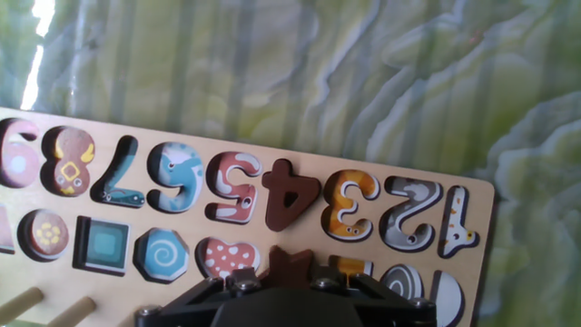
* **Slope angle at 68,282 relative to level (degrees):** 1
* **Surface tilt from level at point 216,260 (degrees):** 1
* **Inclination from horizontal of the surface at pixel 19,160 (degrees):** 1
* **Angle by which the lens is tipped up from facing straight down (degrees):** 6
